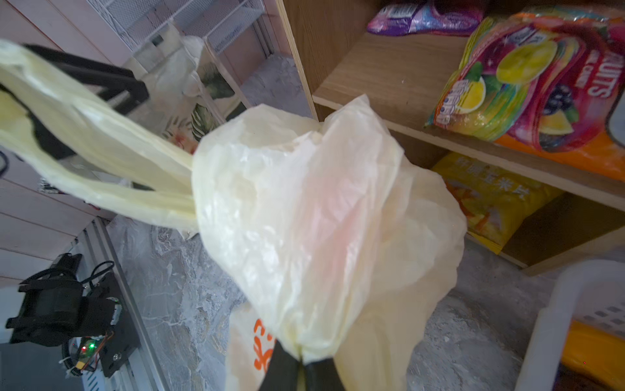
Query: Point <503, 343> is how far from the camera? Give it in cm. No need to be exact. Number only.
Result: 26
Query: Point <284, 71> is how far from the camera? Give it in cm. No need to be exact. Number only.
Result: 67
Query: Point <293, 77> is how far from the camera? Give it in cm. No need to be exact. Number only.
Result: 64
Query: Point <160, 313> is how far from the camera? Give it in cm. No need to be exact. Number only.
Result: 42
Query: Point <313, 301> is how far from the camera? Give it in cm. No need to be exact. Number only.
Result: 7
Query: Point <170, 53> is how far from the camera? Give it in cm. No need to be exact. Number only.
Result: 39
